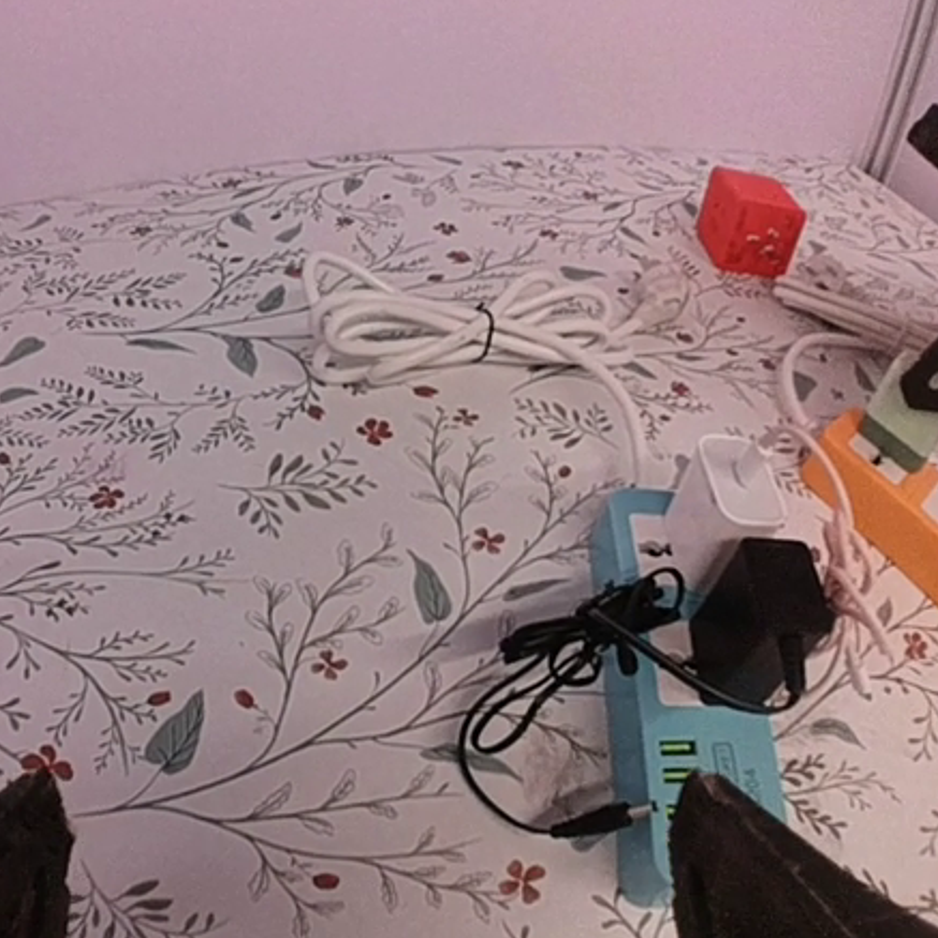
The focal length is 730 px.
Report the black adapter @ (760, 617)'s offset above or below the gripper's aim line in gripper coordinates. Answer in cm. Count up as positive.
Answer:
-3.5
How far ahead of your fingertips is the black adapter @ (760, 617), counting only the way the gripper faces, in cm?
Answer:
8.7
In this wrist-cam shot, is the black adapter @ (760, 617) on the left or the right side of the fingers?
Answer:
right
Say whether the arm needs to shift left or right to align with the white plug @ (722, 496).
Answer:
right
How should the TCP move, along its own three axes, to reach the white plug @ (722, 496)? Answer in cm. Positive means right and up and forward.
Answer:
[11.8, -2.3, 13.6]
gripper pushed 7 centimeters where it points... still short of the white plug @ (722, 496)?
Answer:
yes
